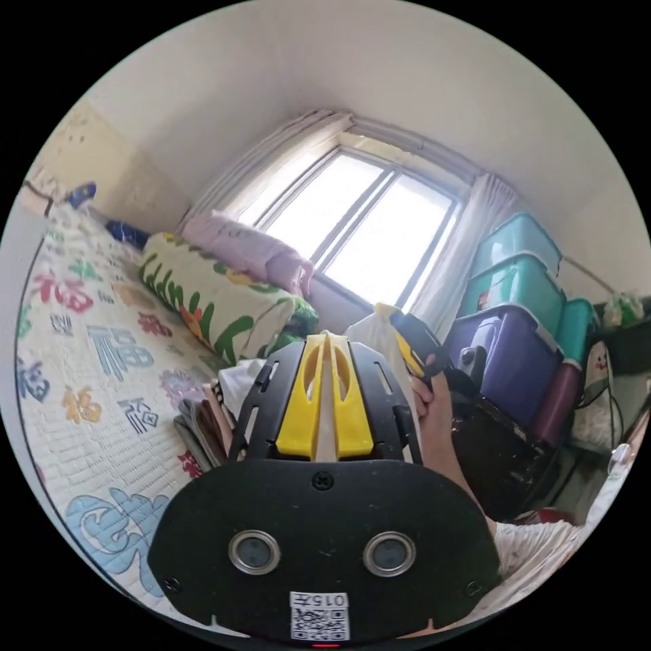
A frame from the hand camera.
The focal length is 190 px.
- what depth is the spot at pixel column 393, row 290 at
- 1351mm
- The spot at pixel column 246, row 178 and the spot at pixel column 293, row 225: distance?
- 574mm
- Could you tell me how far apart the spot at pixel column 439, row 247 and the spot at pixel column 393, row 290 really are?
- 564mm
